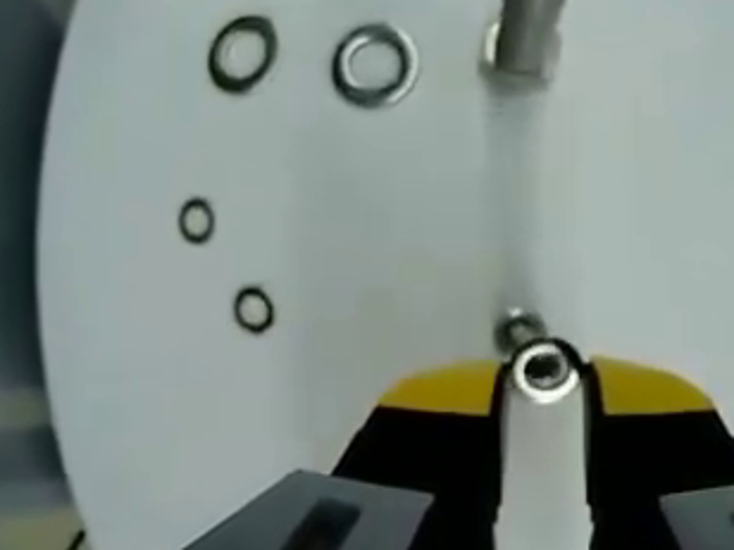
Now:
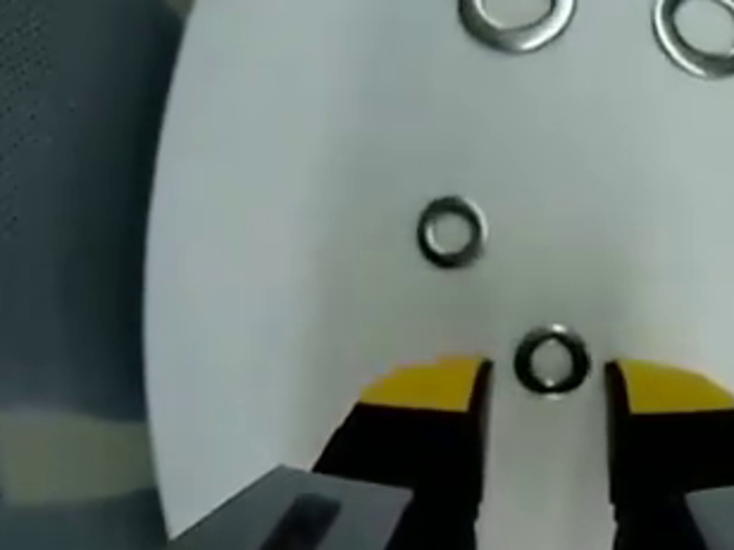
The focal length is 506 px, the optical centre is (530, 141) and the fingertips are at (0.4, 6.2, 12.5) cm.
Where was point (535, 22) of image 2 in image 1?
[255, 70]
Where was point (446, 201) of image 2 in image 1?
[197, 200]
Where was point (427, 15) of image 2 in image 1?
[191, 68]
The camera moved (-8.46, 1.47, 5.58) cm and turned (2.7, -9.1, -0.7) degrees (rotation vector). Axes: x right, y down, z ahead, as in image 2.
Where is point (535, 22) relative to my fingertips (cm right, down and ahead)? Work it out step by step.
In image 1: (255, 70)
Lens distortion: too large to triangulate
Estimated depth ≈ 14.9 cm
Right of the camera = (x - centre x) · depth / focal length = (535 - 530) · 14.9 / 506 = 0.1 cm
Down from the camera = (y - centre y) · depth / focal length = (22 - 141) · 14.9 / 506 = -3.5 cm
Offset = (right, down, depth) - fingertips = (0.1, -3.5, 14.9) - (0.4, 6.2, 12.5) = (-0.3, -9.7, 2.4) cm
Between the fingers? no
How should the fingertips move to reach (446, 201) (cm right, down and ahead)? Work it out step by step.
In image 1: (197, 200)
Lens distortion: too large to triangulate
Estimated depth ≈ 13.5 cm
Right of the camera = (x - centre x) · depth / focal length = (446 - 530) · 13.5 / 506 = -2.2 cm
Down from the camera = (y - centre y) · depth / focal length = (201 - 141) · 13.5 / 506 = 1.6 cm
Offset = (right, down, depth) - fingertips = (-2.2, 1.6, 13.5) - (0.4, 6.2, 12.5) = (-2.6, -4.6, 1.0) cm
Between the fingers? no
